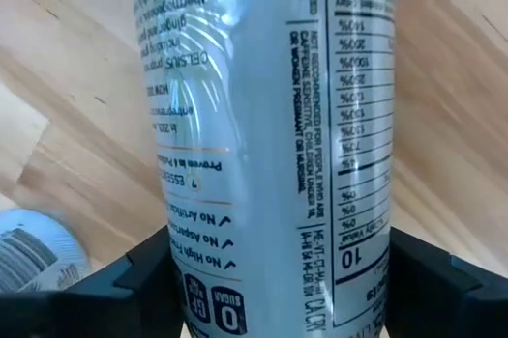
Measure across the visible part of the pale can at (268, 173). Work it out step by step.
True span ≈ 5.1 cm
Edges: (160, 173), (389, 173)
Span in the image = 389 - 160 = 229 px
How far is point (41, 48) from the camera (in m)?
0.12
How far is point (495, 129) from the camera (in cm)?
10.8
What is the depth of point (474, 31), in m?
0.10
